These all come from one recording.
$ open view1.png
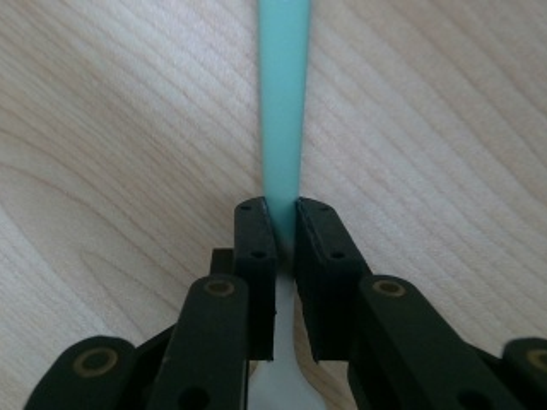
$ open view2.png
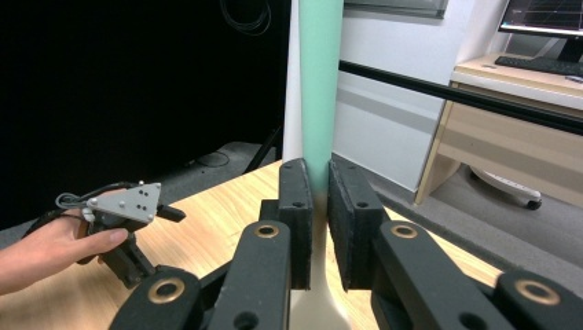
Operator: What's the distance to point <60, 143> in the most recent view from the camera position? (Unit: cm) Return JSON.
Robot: {"estimate_cm": 127.3}
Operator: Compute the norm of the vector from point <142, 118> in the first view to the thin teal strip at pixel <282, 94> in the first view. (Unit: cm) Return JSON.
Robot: {"estimate_cm": 4.8}
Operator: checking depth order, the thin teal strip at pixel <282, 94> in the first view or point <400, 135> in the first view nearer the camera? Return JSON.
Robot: {"estimate": "thin teal strip at pixel <282, 94> in the first view"}
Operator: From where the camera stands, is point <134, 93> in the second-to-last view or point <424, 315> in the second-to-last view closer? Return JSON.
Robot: {"estimate": "point <424, 315> in the second-to-last view"}
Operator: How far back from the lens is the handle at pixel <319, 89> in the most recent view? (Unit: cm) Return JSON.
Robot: {"estimate_cm": 8.6}
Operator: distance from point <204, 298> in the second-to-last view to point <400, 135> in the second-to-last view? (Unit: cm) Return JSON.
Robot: {"estimate_cm": 8.1}
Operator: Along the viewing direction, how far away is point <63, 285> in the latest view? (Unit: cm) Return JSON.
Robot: {"estimate_cm": 42.1}
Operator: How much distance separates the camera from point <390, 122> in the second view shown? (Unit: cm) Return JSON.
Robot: {"estimate_cm": 160.5}
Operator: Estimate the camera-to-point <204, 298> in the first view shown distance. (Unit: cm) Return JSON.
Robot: {"estimate_cm": 6.6}
